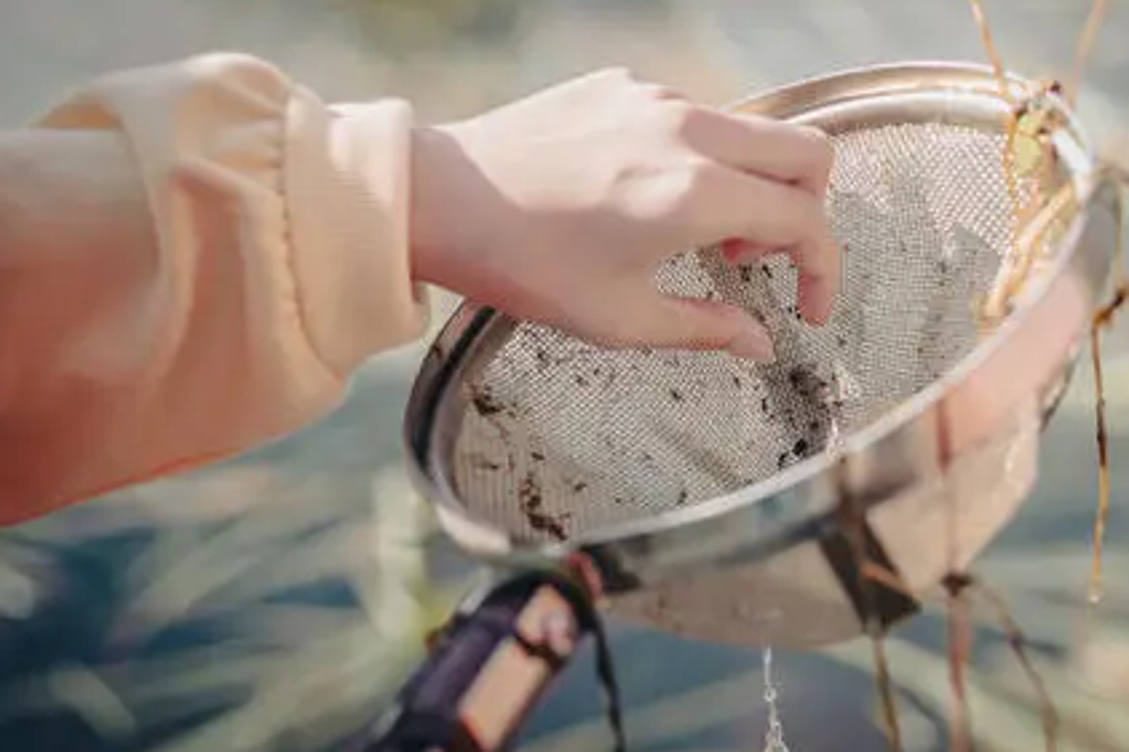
[request] Compare the surface at [803, 691] with the sieve frame: which one is closer to the camera?
[reply] The sieve frame, it seems.
[request] Distance of the sieve mesh screen from the lens?
[reply] Maybe 79.0 cm.
[request] I need to know if the surface at [180, 215] is closer than 30 cm to the camera. Answer yes or no.
[reply] no
[request] Estimate depth: the surface at [758, 440].
[reply] Somewhere near 79.5 cm.
[request] How much distance lies between the sieve frame located at [849, 456] and the sieve mesh screen located at [731, 408], point to point?
[reply] Estimated: 17.6 cm.
[request] Determine whether the surface at [964, 675] is located at a distance greater than 200 cm from the camera. Answer yes or no.
[reply] no
[request] Distance of the surface at [758, 440] relative to the surface at [180, 215]?
[reply] Roughly 20.2 cm in a straight line.
